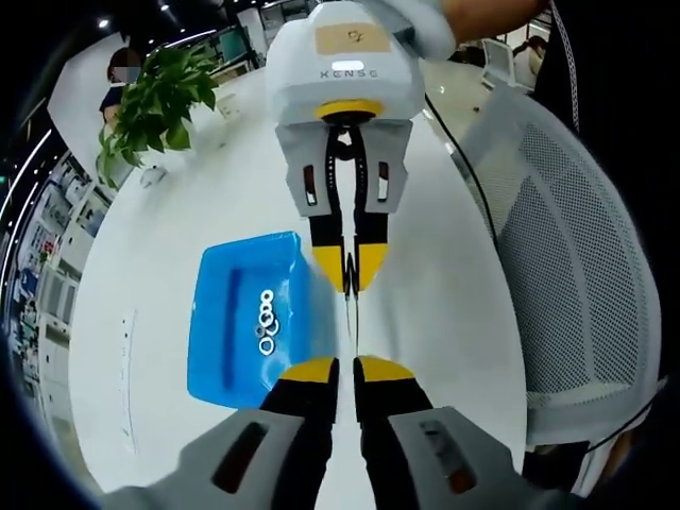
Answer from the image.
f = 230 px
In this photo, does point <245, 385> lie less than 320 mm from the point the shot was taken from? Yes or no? yes
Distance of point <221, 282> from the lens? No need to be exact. 242 mm, roughly.
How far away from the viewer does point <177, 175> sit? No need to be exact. It's about 440 mm away.
